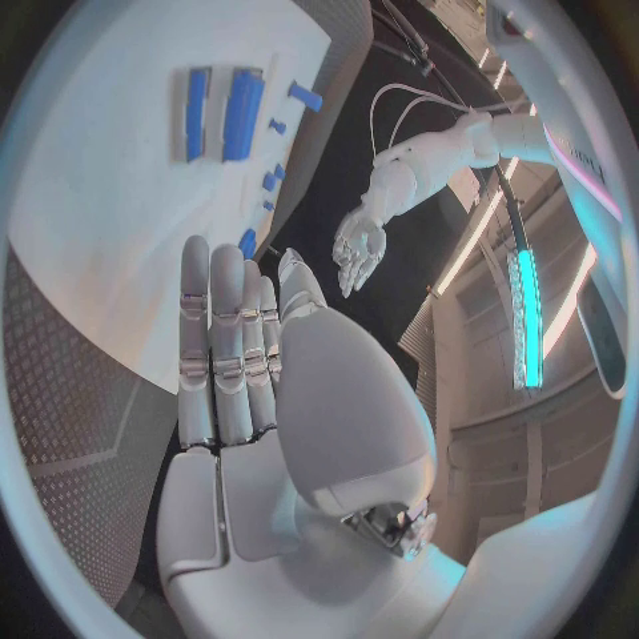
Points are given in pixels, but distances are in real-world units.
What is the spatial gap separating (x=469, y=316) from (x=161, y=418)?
3152 millimetres

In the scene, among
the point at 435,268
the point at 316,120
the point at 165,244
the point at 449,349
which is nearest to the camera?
the point at 165,244

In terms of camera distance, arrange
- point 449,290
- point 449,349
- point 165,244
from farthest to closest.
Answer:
1. point 449,290
2. point 449,349
3. point 165,244

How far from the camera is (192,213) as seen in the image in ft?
0.446

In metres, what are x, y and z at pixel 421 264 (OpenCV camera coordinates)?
(0.697, -0.285, 1.011)

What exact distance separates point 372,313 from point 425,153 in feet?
3.179

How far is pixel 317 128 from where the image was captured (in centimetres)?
37.4

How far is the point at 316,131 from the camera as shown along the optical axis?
0.378 m

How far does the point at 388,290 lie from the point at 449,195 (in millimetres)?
650

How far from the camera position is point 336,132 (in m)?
0.616

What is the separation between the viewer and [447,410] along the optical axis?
158.7 cm

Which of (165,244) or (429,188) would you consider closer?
(165,244)

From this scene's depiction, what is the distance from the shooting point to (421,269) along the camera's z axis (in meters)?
1.025

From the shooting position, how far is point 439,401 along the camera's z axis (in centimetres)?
154.8

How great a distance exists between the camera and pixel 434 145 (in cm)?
27.0

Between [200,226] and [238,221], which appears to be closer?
[200,226]

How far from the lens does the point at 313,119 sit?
0.307 metres

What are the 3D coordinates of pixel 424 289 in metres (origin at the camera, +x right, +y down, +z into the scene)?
(0.751, -0.162, 1.073)

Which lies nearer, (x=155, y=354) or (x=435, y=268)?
(x=155, y=354)

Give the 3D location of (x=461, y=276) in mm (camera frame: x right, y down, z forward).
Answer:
(2378, -556, 2266)

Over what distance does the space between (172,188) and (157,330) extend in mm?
122

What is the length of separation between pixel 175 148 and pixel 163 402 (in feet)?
0.937
